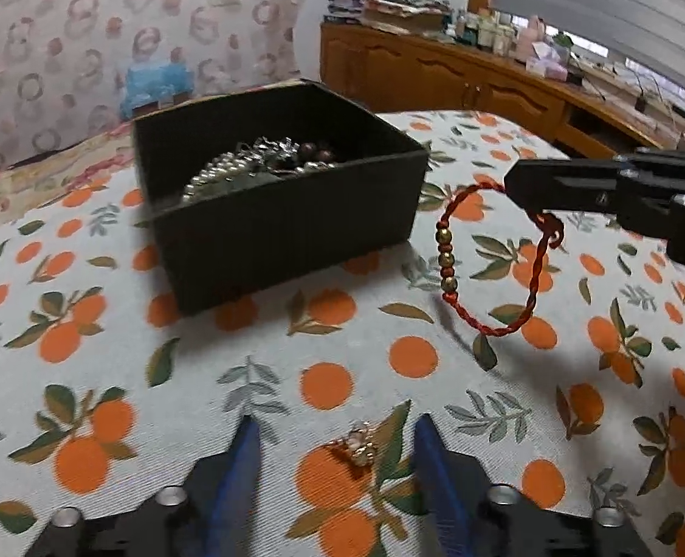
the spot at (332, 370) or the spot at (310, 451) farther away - The spot at (332, 370)
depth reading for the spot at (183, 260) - 0.138 m
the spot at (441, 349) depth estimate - 0.157 m
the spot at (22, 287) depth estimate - 0.166 m
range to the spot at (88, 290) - 0.167 m
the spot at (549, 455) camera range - 0.123 m
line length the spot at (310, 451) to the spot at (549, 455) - 0.097 m
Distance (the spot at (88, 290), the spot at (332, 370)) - 0.138 m
